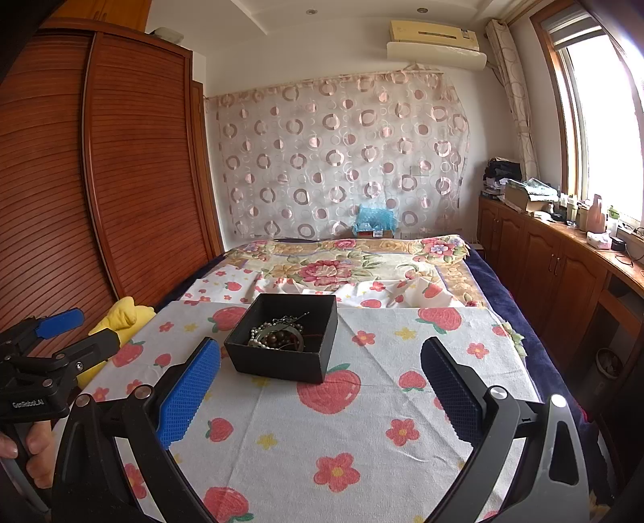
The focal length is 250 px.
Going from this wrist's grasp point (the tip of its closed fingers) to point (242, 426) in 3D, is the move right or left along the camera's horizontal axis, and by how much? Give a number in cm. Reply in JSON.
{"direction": "left", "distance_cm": 9.2}

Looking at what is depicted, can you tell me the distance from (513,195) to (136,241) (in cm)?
223.1

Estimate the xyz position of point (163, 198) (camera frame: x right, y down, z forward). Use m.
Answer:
(-0.772, -0.355, 1.002)

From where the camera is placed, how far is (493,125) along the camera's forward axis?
1519mm

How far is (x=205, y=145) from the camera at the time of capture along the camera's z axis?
1982mm

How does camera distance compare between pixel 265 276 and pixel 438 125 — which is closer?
pixel 265 276

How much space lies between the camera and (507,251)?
143.3cm

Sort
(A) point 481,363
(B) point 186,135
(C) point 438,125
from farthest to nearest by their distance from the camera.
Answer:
(C) point 438,125
(B) point 186,135
(A) point 481,363

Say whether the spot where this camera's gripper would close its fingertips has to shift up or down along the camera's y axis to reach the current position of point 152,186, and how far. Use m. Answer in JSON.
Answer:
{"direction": "up", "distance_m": 0.436}

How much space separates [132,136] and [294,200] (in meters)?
1.55

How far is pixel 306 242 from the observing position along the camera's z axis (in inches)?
63.19

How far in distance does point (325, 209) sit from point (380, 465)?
2.11 metres

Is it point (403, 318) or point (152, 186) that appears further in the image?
point (152, 186)

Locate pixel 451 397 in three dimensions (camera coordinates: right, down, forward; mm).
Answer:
(48, 46, 74)

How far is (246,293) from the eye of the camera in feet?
3.52

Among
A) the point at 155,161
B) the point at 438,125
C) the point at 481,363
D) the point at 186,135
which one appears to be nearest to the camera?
the point at 481,363

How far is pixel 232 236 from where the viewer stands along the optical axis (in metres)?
2.41

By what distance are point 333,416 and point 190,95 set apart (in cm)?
161.9

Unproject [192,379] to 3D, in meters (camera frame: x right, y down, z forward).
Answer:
(-0.051, 0.043, 0.082)

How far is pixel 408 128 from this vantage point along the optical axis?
5.655 ft

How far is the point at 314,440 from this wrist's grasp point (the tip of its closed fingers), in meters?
0.17

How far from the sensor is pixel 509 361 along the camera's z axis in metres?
0.26

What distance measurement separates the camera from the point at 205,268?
1.25 metres

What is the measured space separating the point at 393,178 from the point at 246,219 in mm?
1419

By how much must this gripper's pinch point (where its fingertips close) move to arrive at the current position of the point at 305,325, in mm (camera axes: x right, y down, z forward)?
(-27, 51, 265)

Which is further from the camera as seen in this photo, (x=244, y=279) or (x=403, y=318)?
(x=244, y=279)

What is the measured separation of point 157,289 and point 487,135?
2.65 meters
